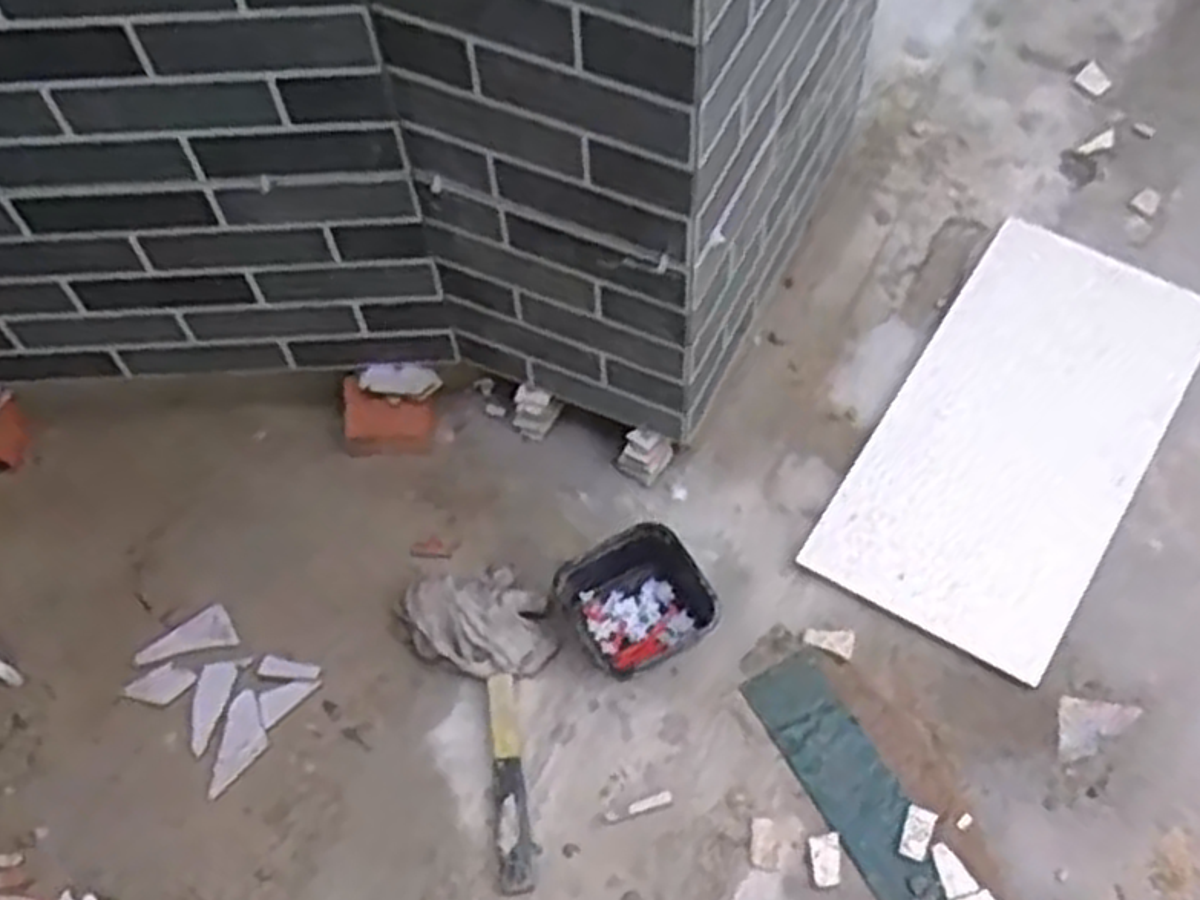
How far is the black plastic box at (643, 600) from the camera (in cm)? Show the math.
Opposite edges: (577, 636), (697, 562)
Actual span across the view ≈ 16.1 cm
Apparent span = √((697 − 577)² + (636 − 562)²) = 141 px
Focal length ≈ 1140 px
Distance = focal length × actual span / apparent span = 1140 × 16.1 / 141 = 130.2 cm
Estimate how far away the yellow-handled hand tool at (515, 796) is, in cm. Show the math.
Opposite edges: (502, 674), (519, 894)
Actual span across the view ≈ 24.1 cm
Apparent span = √((519 − 502)² + (894 − 674)²) = 221 px
Distance = focal length × actual span / apparent span = 1140 × 24.1 / 221 = 124.3 cm
